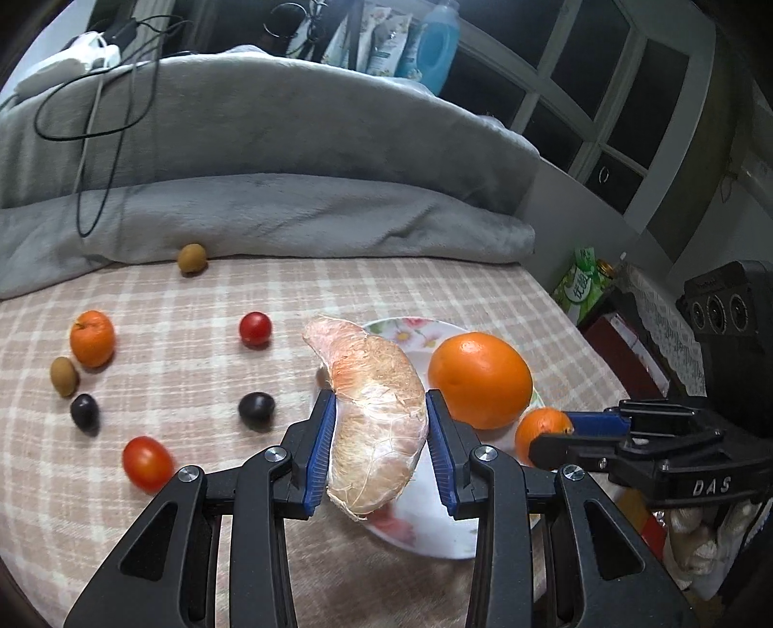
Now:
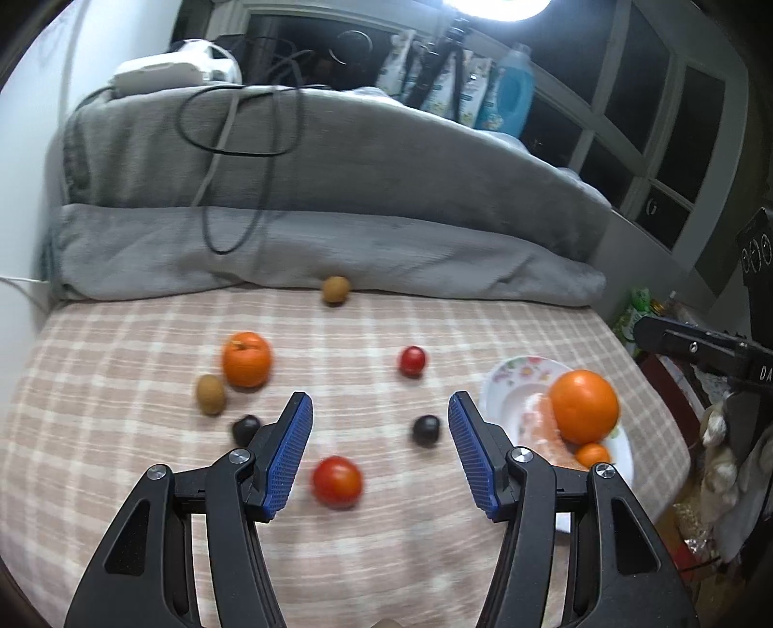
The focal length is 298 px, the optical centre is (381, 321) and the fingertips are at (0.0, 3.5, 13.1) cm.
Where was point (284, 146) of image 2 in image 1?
[135, 118]
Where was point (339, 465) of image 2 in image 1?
[146, 448]
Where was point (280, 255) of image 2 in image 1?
[137, 230]
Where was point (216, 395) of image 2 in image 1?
[65, 376]
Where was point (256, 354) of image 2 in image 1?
[94, 332]
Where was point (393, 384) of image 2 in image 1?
[233, 356]
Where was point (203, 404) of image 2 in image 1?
[56, 386]
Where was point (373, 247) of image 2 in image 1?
[230, 208]
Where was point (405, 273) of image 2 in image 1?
[268, 233]
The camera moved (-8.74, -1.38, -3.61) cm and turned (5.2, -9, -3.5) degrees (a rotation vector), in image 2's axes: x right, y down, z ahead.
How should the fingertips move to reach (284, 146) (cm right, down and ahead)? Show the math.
Same point in image 1: (135, 118)
Lens distortion: too large to triangulate
Depth by eye ≈ 24.7 cm
Right of the camera ≈ -9.6 cm
Down from the camera ≈ -17.3 cm
Offset = (right, down, depth) - fingertips = (-9.6, -17.3, 24.7) - (0.0, 3.5, 13.1) = (-9.6, -20.8, 11.6) cm
Would the fingertips close on that exact spot? no
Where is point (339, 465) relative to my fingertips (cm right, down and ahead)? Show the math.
Same point in image 1: (146, 448)
Lens distortion: too large to triangulate
Depth by eye ≈ 15.6 cm
Right of the camera ≈ -2.4 cm
Down from the camera ≈ 8.3 cm
Offset = (right, down, depth) - fingertips = (-2.4, 8.3, 15.6) - (0.0, 3.5, 13.1) = (-2.4, 4.8, 2.5) cm
Would the fingertips close on that exact spot? no
